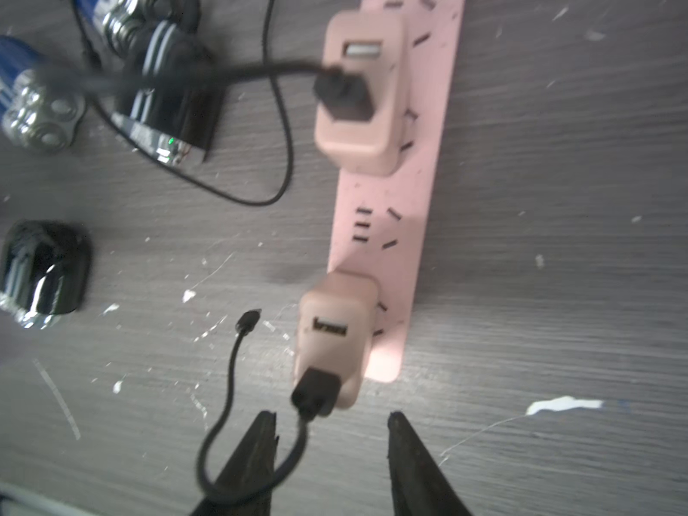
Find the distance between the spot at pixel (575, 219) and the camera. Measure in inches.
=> 6
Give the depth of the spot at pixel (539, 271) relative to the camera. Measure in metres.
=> 0.15
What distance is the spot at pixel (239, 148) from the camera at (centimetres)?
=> 18
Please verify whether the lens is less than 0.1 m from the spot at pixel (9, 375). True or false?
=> False
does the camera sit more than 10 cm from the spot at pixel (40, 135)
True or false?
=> True
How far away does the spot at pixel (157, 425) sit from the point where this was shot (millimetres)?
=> 227
